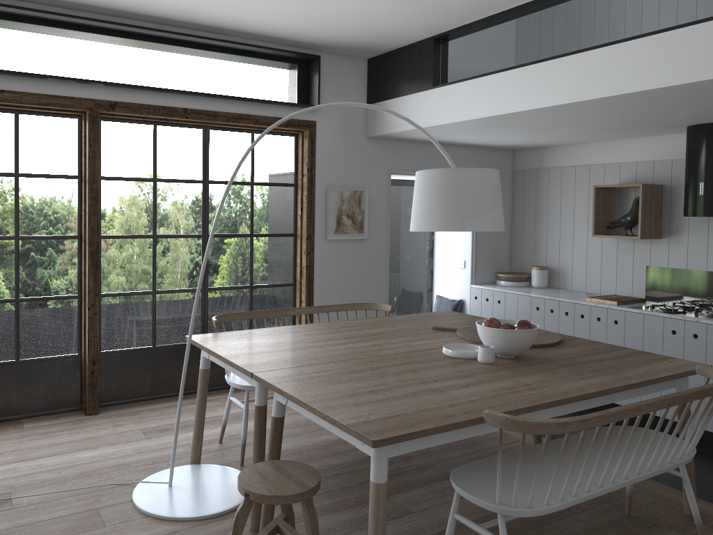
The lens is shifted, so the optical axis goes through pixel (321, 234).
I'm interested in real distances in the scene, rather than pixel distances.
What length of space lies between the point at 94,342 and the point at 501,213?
3028mm

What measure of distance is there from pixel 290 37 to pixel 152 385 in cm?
292

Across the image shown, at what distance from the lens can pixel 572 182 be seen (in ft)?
19.3

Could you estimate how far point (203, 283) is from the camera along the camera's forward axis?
4.95 meters

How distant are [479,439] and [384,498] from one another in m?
2.17

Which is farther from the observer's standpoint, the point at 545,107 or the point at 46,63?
the point at 46,63

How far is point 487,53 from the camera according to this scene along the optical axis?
14.4 feet

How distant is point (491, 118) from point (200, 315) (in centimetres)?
270

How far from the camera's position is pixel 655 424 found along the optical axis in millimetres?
4632

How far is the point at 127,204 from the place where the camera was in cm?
462

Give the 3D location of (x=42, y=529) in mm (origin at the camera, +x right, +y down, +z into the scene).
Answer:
(-1277, 1360, 2834)

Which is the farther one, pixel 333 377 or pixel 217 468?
pixel 217 468

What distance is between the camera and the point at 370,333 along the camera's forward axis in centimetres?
371

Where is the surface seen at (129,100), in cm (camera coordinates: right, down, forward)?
(-139, -97, 446)

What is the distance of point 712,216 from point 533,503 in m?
3.24

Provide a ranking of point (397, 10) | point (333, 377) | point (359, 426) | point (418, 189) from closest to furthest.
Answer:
point (359, 426)
point (333, 377)
point (418, 189)
point (397, 10)

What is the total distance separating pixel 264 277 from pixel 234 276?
10.8 inches

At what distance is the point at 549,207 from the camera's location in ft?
20.1

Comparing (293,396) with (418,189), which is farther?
(418,189)

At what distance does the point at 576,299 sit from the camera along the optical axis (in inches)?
209

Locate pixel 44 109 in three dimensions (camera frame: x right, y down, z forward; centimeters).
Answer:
(-191, -86, 424)

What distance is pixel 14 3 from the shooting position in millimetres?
4055

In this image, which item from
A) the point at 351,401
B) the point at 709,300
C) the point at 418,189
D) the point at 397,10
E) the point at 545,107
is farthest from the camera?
the point at 709,300
